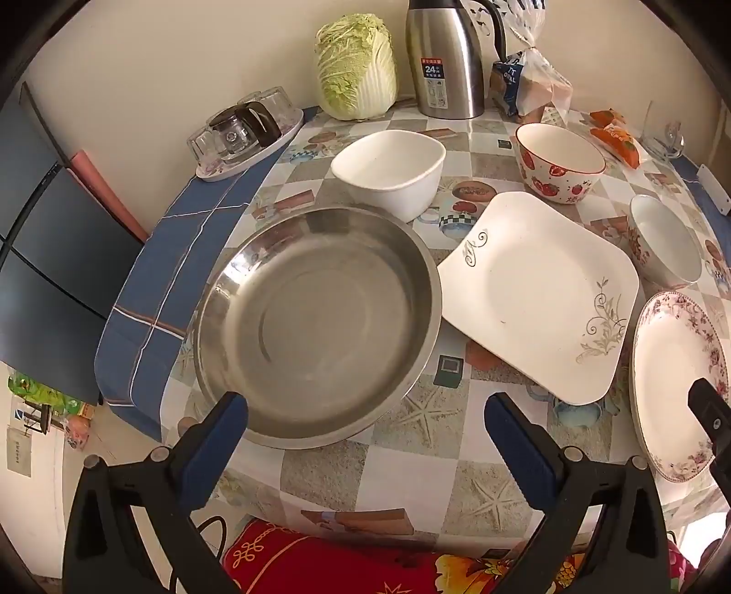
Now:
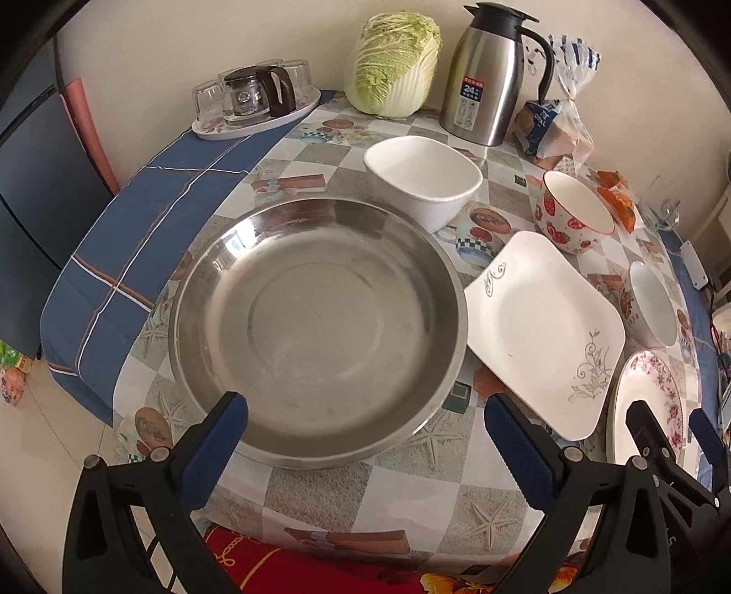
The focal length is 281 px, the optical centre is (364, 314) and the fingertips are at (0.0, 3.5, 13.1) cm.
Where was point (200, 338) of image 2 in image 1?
[220, 354]
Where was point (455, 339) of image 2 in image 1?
[429, 315]
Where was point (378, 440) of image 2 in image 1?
[361, 417]
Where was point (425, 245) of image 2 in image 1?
[399, 232]
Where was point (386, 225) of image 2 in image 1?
[363, 223]
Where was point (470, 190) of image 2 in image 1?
[431, 169]
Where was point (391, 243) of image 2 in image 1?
[371, 239]
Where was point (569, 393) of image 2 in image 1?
[577, 353]
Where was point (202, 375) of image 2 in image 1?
[223, 384]
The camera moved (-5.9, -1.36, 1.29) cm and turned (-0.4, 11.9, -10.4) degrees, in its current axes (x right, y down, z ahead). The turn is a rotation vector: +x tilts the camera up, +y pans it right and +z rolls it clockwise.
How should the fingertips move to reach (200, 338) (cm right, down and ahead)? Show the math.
Same point in image 1: (220, 354)
Lens distortion: significant, but it mostly cancels in the depth
Without the rotation = (220, 354) rotated by (0.4, -11.9, 10.4) degrees = (131, 321)
Disparity in x = 131 - 200 = -69 px
Pixels from centre = 131 - 364 = -233 px
Depth = (focal length * move right - pixels from centre * move ahead) / disparity = (281 * (-5.9) - (-233) * 1.29) / (-69) = (-1657.9 - (-300.57)) / (-69) = -1357.33 / (-69) = 19.7 cm
Right of the camera ≈ -13.1 cm
Down from the camera ≈ 1.9 cm
From the fingertips = (right, down, depth) - fingertips = (-13.1, 1.9, 19.7) - (0.0, 3.5, 13.1) = (-13.1, -1.6, 6.6) cm
Would closing now pinch that exact spot? no
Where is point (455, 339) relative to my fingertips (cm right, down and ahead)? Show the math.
Same point in image 1: (429, 315)
Lens distortion: small
Without the rotation = (429, 315) rotated by (0.4, -11.9, 10.4) degrees = (369, 319)
Disparity in x = 369 - 455 = -86 px
Pixels from centre = 369 - 364 = 5 px
Depth = (focal length * move right - pixels from centre * move ahead) / disparity = (281 * (-5.9) - 5 * 1.29) / (-86) = (-1657.9 - 6.45) / (-86) = -1664.35 / (-86) = 19.4 cm
Right of the camera ≈ 6.5 cm
Down from the camera ≈ 1.8 cm
From the fingertips = (right, down, depth) - fingertips = (6.5, 1.8, 19.4) - (0.0, 3.5, 13.1) = (6.5, -1.7, 6.3) cm
Would closing now pinch that exact spot? no
